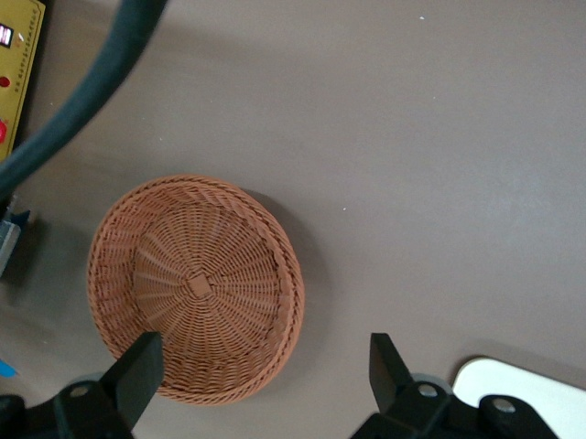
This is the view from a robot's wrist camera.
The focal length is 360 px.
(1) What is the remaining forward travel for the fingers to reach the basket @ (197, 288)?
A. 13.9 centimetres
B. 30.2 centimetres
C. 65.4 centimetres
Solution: B
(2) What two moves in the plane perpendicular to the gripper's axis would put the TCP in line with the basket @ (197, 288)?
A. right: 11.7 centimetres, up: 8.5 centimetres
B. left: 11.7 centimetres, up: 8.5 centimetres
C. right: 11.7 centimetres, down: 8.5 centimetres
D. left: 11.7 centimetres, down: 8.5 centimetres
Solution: D
